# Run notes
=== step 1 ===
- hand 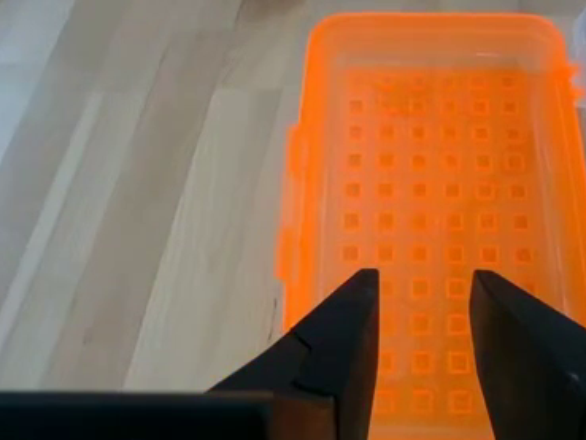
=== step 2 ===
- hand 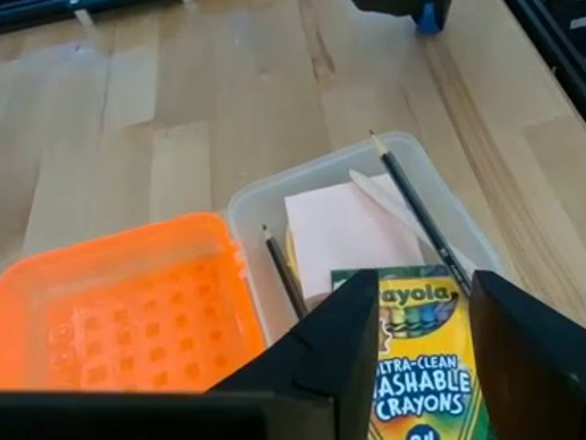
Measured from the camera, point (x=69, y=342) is 34.0 centimeters away.
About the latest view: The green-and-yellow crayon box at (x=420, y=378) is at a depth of 24.4 centimeters.
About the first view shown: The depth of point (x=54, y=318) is 31.7 centimeters.
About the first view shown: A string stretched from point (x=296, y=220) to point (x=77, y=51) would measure 24.5 centimeters.
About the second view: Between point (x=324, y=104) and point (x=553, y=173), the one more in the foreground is point (x=553, y=173).
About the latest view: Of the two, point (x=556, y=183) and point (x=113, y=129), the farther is point (x=113, y=129).
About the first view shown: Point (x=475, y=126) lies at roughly 26.6 centimeters from the camera.
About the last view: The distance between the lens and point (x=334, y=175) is 34.5 centimeters.
